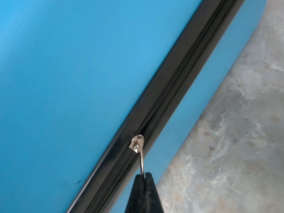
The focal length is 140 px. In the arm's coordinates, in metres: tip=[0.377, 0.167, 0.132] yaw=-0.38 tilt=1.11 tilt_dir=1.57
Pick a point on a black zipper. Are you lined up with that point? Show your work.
Black zipper: pixel (182, 87)
Going straight down, the gripper lands at: (194, 184)
Gap right in the picture ≈ 0.039 m (measured in the arm's xy plane; from this camera angle, the point appears left of the landing spot)
Gap up in the picture ≈ 0.056 m
Picture right, in the arm's axes = (cos(yaw), sin(yaw)) = (cos(-0.38), sin(-0.38)) = (0.929, -0.371)
Picture up, in the arm's axes = (-sin(yaw), cos(yaw)) = (0.371, 0.929)
Move = gap right · picture right + gap up · picture up = 0.039 · (0.929, -0.371) + 0.056 · (0.371, 0.929) = (0.057, 0.038) m
Goal = tip + move = (0.377, 0.167) + (0.057, 0.038) = (0.434, 0.205) m
Length of the move = √(0.057² + 0.038²) = 0.069 m
Lined up (within 0.02 m)? 0.069 ≥ 0.02, so no
